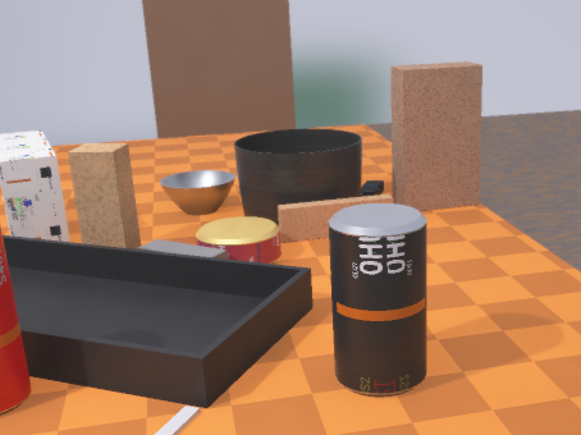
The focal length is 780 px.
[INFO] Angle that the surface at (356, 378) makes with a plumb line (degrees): 0 deg
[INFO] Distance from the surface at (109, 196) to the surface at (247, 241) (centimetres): 13.9 centimetres
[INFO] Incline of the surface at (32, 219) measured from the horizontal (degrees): 90 deg
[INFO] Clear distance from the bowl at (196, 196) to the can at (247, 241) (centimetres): 11.4 centimetres
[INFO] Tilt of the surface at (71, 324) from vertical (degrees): 90 deg
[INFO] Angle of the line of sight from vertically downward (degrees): 73 deg
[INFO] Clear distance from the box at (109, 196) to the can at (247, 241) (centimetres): 6.1 centimetres
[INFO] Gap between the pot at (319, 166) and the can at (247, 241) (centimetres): 5.3 centimetres
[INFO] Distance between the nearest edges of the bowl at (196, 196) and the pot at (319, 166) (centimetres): 1.2 centimetres
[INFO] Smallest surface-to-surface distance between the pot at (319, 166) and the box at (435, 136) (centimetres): 4.2 centimetres
